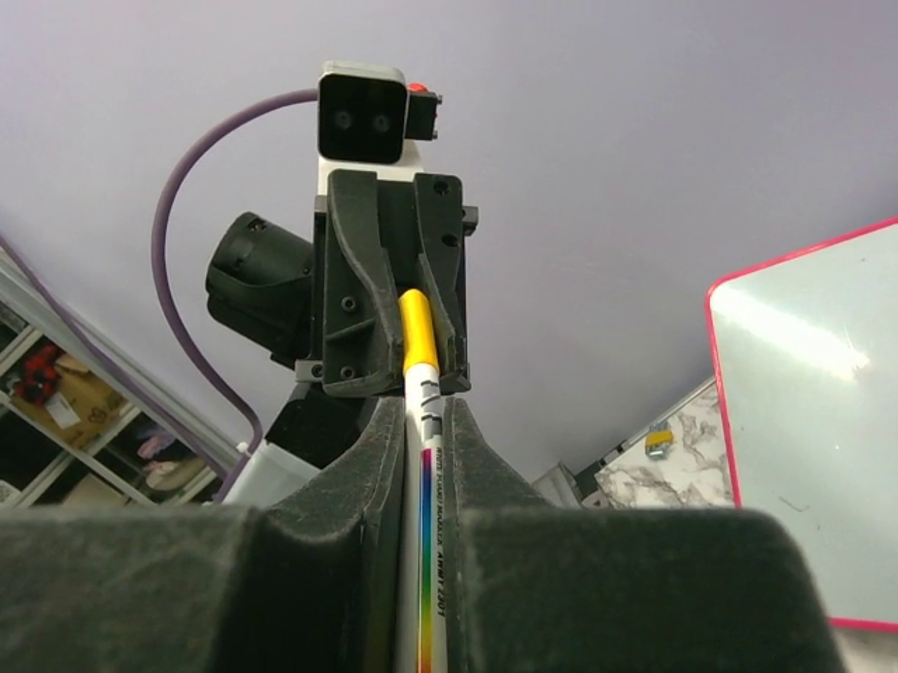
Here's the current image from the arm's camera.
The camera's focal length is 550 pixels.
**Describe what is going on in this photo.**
Two grippers hold the same white marker with a yellow end, one at the bottom of the view and the other on a robot arm facing the camera. A white board with a pinkish-red edge stands to the right, in front of a plain pale wall. Cluttered shelves can be seen at the lower left.

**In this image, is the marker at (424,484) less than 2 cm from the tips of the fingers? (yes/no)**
no

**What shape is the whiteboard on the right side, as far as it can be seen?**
Flat rectangle with rounded corners

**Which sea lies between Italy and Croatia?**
The Adriatic Sea lies between Italy and Croatia.

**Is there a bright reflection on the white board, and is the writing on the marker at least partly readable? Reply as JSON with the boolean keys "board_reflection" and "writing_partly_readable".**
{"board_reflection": true, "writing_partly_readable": true}

